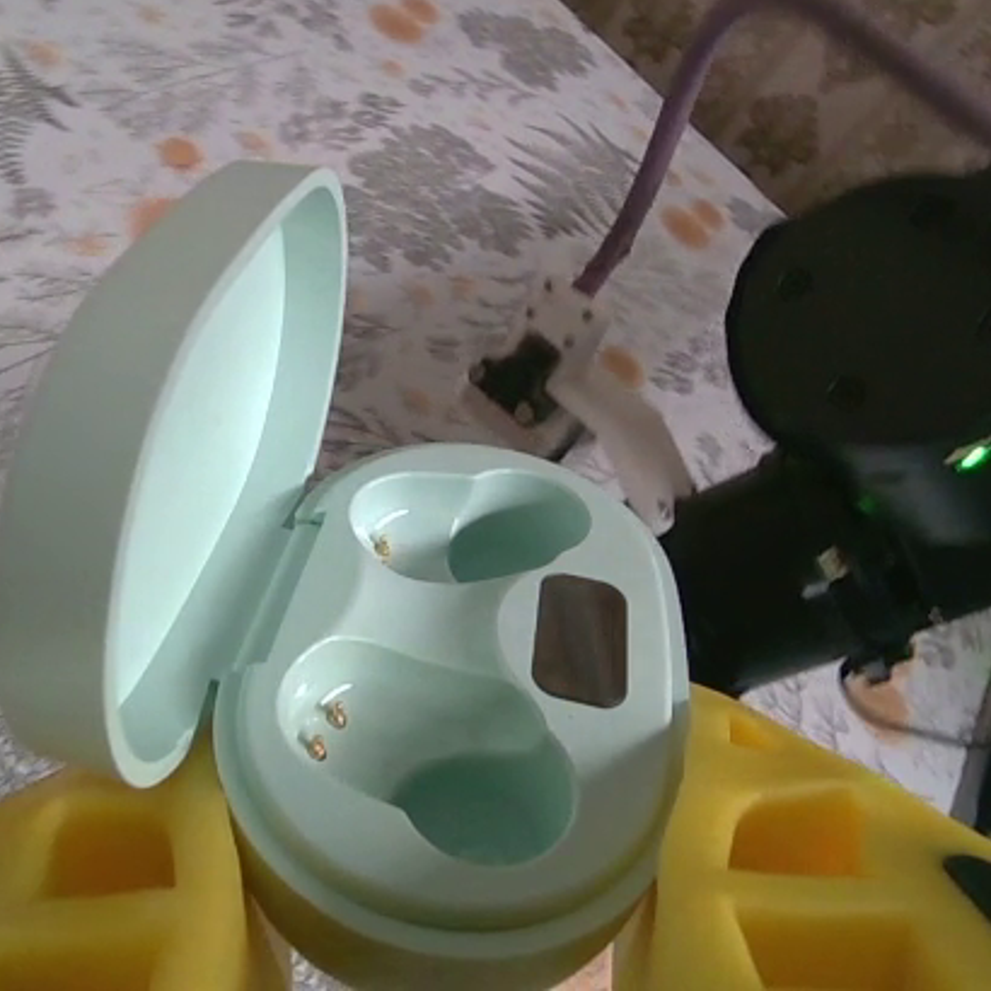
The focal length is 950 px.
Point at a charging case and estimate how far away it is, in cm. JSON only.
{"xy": [424, 646], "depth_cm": 8.4}
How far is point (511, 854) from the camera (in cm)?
7.5
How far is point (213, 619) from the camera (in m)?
0.086
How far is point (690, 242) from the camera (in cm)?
63.8
